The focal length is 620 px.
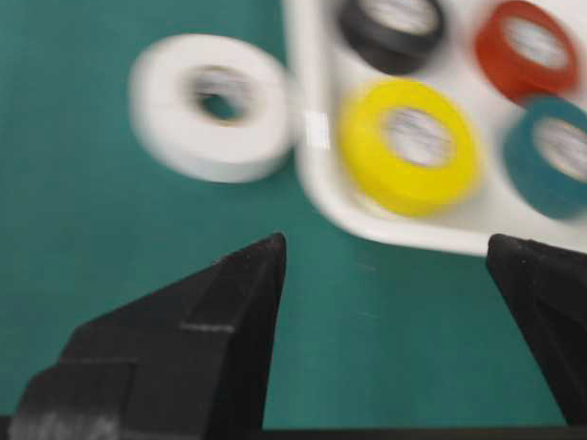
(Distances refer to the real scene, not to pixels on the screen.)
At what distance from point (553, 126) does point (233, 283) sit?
299 millimetres

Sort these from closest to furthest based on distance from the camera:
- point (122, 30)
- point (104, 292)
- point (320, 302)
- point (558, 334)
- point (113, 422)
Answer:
point (113, 422), point (558, 334), point (104, 292), point (320, 302), point (122, 30)

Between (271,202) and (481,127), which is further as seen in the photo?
(481,127)

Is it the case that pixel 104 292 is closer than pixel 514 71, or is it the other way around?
pixel 104 292

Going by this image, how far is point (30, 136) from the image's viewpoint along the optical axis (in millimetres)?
283

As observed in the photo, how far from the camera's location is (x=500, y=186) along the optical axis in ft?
1.149

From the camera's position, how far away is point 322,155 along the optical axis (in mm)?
271

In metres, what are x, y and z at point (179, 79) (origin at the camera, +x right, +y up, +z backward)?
(-0.055, 0.068, -0.299)

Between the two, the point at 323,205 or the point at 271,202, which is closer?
the point at 323,205

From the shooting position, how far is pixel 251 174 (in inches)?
11.91

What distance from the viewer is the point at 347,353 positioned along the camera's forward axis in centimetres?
28.0

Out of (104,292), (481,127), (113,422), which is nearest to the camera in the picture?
(113,422)

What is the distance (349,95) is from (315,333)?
0.141 meters

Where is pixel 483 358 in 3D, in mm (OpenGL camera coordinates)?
(91, -67, -299)

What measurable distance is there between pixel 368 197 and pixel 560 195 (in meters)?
0.105

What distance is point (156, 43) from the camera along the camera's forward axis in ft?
1.080

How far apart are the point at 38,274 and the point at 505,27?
0.301 m

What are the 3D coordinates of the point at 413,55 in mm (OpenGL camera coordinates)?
(67, 92, -351)

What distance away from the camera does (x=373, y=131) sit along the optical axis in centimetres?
31.6

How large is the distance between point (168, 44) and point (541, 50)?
241mm

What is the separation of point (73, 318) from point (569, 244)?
0.857ft

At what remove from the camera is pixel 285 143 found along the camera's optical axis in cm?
30.1

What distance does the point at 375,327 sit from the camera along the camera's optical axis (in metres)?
0.289
